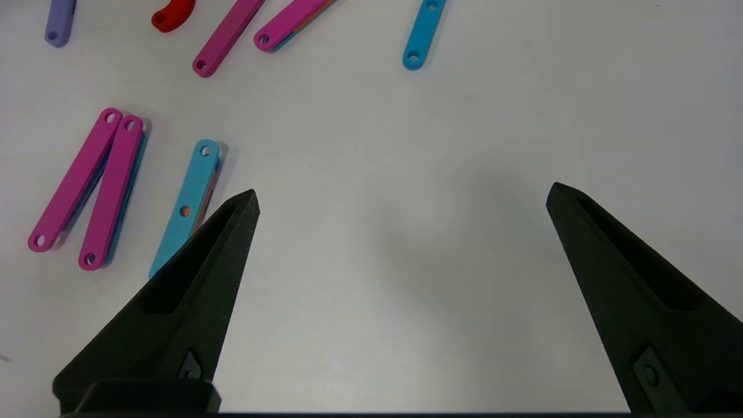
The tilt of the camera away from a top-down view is 15°.
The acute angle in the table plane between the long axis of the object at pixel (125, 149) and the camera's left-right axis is 81°.
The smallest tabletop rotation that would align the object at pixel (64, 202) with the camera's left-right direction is 68°.
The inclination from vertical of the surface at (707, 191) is 90°.
